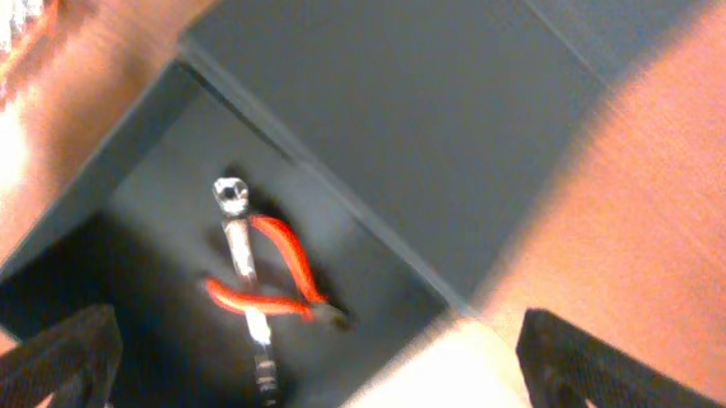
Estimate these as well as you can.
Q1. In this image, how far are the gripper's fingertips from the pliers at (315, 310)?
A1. 0.212 meters in a straight line.

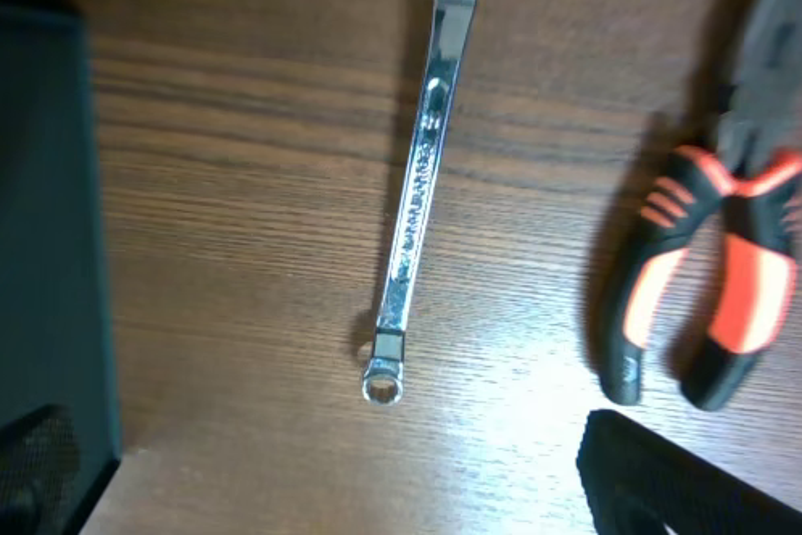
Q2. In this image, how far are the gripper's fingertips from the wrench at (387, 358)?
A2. 0.097 meters in a straight line.

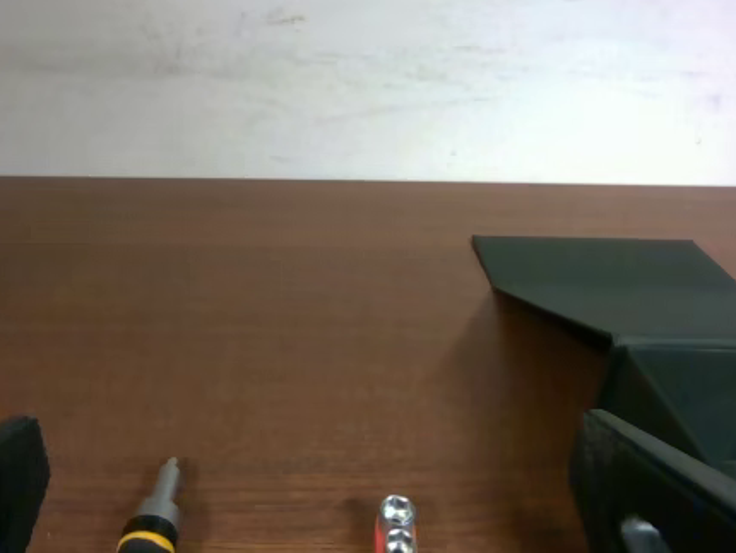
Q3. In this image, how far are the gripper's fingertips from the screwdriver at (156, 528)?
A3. 0.183 meters in a straight line.

